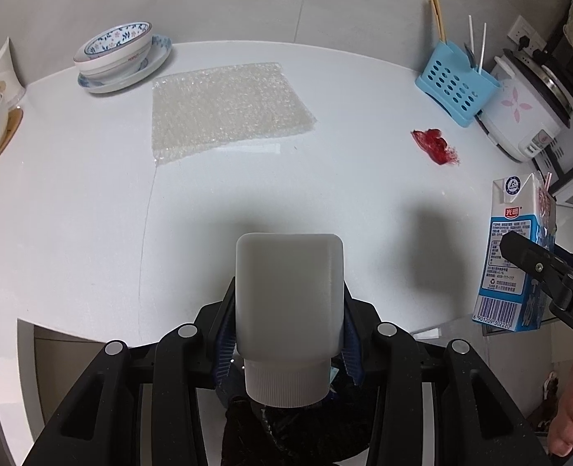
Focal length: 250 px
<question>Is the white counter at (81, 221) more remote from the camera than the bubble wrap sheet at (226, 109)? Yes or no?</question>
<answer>no</answer>
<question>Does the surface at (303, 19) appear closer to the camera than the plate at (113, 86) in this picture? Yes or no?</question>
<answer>no</answer>
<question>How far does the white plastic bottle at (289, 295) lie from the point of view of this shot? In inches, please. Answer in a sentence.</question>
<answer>From the viewpoint of this photo, the white plastic bottle at (289, 295) is 3.2 in away.</answer>
